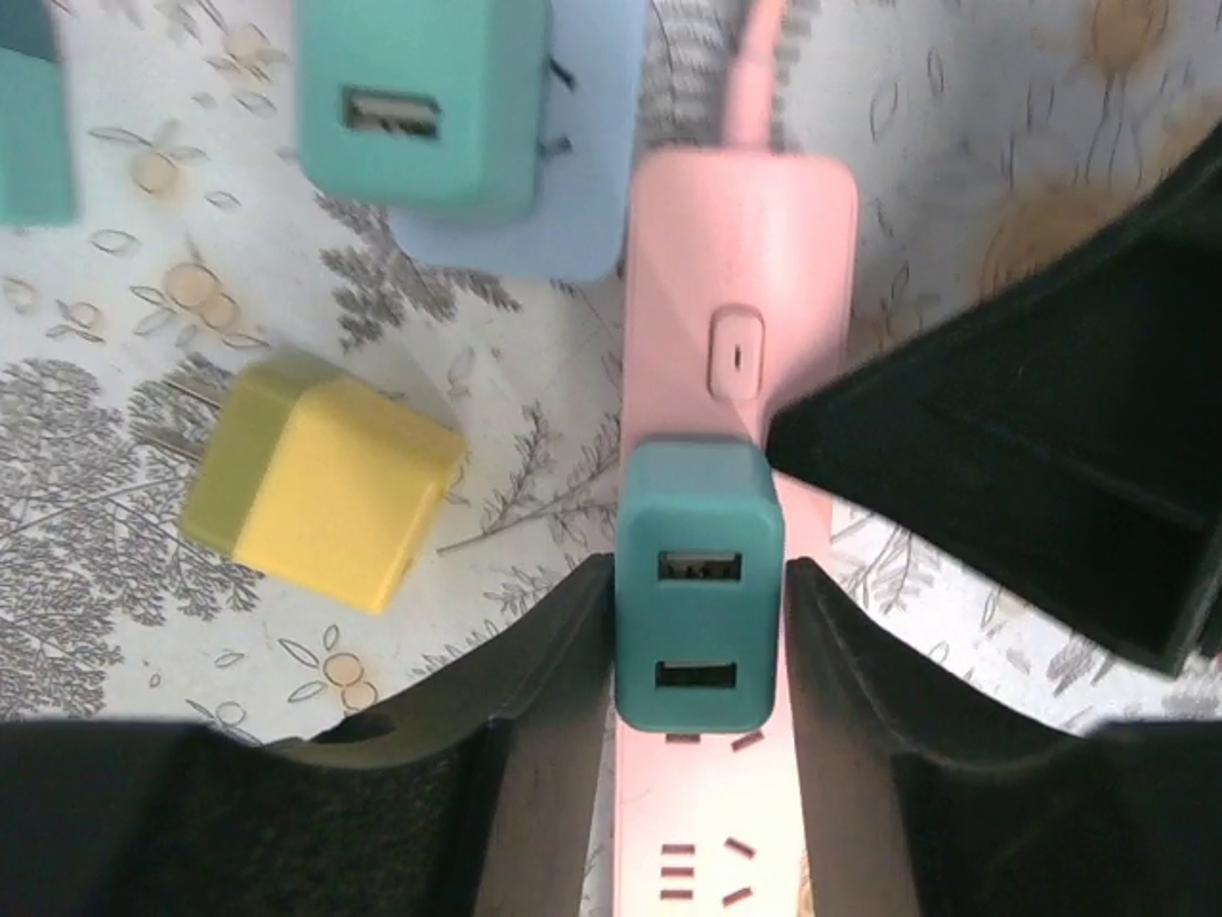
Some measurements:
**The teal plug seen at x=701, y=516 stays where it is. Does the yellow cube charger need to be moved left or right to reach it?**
Right.

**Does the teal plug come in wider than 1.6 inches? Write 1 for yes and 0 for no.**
0

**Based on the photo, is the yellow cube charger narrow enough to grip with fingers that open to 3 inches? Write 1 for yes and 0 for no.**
1

